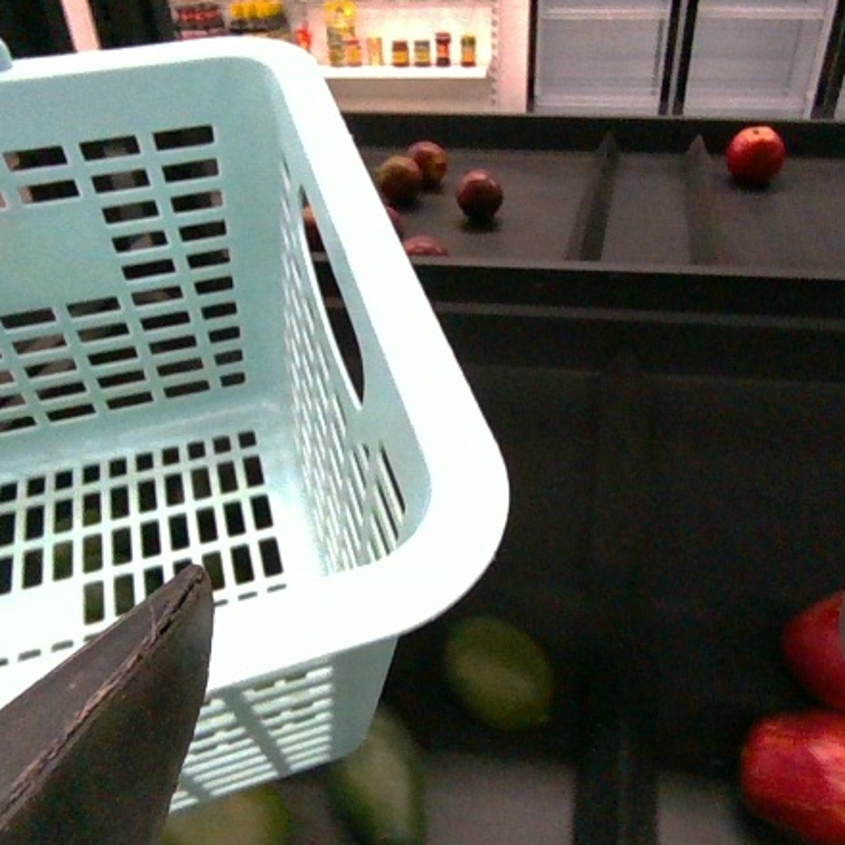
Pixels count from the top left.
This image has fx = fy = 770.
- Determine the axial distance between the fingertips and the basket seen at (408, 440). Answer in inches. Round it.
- ~4 in
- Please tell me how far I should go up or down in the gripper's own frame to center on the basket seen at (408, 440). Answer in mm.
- 30 mm down
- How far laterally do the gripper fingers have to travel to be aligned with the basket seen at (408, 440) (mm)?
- 22 mm left
